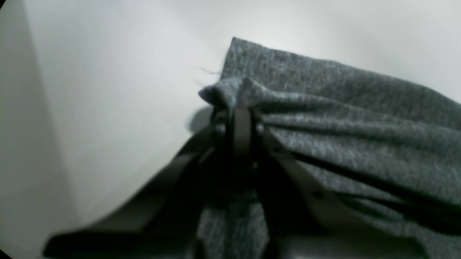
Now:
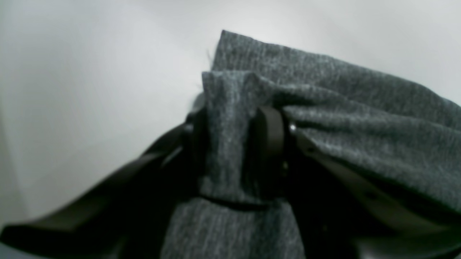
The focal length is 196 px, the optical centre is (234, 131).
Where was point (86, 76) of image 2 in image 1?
[117, 79]
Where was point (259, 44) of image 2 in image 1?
[268, 49]
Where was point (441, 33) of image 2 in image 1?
[449, 39]
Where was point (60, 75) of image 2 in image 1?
[96, 78]
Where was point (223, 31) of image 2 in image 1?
[234, 37]
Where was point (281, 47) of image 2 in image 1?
[288, 54]
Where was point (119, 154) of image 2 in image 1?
[143, 146]
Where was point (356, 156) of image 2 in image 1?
[352, 156]
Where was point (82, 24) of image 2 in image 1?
[115, 35]
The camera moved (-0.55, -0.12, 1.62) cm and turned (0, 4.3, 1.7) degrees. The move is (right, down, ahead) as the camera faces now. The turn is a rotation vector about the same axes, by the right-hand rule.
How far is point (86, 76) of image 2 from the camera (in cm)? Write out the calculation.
Match in image 1: (117, 79)
Lens distortion: small
Without the rotation = (117, 79) rotated by (0, -4.3, -1.7) degrees = (94, 80)
Disparity in x = 94 - 86 = 8 px, too small to triangulate
Depth by eye ≈ 12.2 cm
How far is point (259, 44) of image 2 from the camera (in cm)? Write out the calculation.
Match in image 1: (268, 49)
Lens distortion: small
Without the rotation = (268, 49) rotated by (0, -4.3, -1.7) degrees = (251, 49)
Disparity in x = 251 - 259 = -8 px, too small to triangulate
Depth by eye ≈ 13.1 cm
